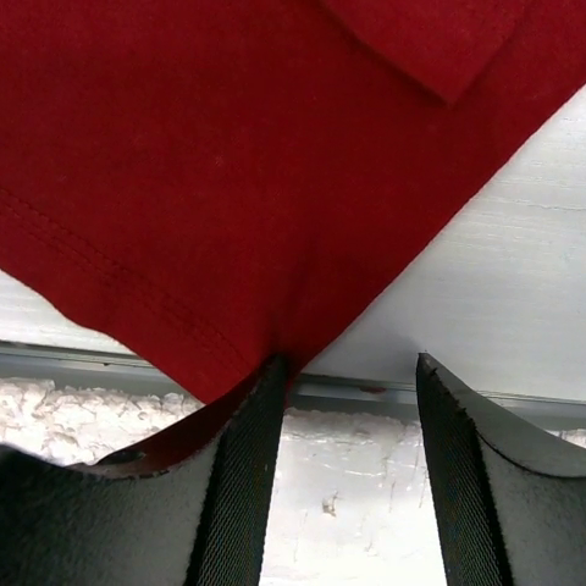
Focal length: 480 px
**Is my end effector aligned on the dark red shirt seen at 200,159 inside 3 centimetres?**
No.

**How far does the hand have to reach forward to get level with the dark red shirt seen at 200,159?**
2.1 centimetres.

